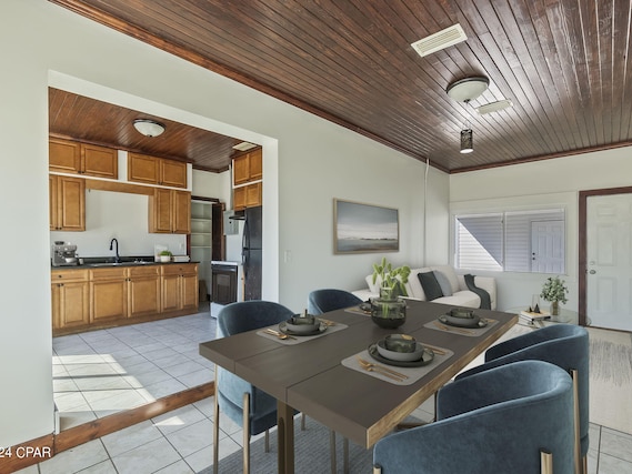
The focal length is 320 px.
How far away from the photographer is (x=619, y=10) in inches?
73.4

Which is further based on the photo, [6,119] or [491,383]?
[6,119]

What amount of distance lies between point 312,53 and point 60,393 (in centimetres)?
325

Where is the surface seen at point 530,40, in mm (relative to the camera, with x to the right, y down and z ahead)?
(1495, -1368, 2181)

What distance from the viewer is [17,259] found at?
1806 mm

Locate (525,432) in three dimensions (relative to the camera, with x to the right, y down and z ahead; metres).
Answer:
(0.54, 0.50, 0.80)

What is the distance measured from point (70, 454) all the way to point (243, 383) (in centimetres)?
130

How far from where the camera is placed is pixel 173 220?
5.41 meters

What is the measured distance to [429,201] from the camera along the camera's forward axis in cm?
562

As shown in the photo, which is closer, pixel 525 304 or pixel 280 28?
pixel 280 28

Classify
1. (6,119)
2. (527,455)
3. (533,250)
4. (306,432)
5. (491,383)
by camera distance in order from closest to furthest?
1. (527,455)
2. (491,383)
3. (6,119)
4. (306,432)
5. (533,250)

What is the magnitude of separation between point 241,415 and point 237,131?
223 centimetres

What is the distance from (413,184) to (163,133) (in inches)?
147

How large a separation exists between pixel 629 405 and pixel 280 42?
3.75m

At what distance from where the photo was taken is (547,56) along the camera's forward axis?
93.1 inches

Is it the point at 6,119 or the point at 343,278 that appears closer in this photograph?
the point at 6,119

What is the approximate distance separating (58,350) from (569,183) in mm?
7238

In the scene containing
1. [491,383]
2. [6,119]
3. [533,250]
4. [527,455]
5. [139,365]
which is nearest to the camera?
[527,455]

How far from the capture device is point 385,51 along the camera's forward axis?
7.61ft

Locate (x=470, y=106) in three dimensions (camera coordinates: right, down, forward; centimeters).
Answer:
(161, -136, 328)

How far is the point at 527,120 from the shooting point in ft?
11.9

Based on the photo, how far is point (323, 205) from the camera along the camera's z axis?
360 cm

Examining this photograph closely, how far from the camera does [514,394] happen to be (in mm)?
1092
